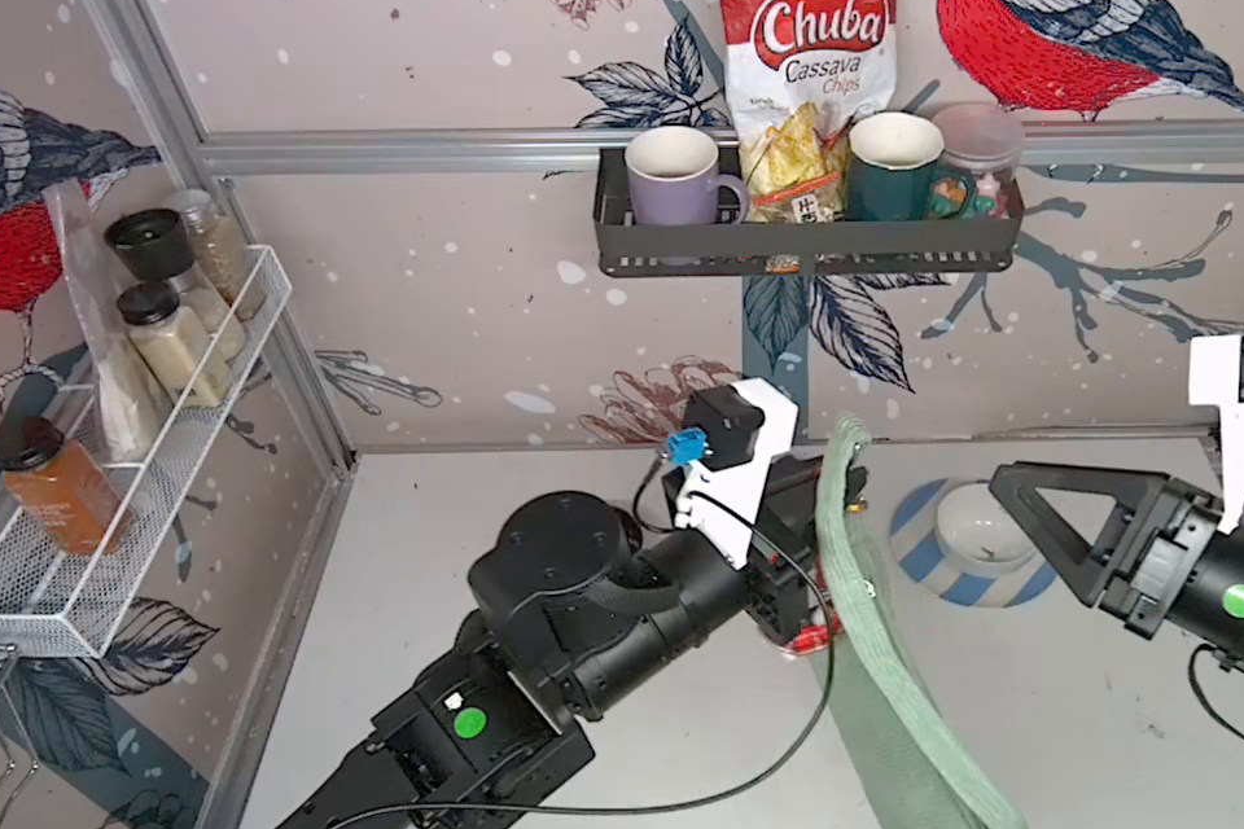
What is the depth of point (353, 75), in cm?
91.3
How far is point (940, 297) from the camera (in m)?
1.15
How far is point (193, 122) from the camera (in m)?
0.92
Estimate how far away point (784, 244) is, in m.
0.88
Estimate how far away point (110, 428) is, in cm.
71.0
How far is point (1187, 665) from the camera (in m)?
0.47
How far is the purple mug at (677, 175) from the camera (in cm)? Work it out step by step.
Real span ≈ 8.8 cm
Opposite edges: (627, 175), (727, 175)
Span in the image = 727 − 627 = 100 px
Focal length ≈ 940 px
Depth = focal length × real span / span in the image = 940 × 8.8 / 100 = 82.7 cm
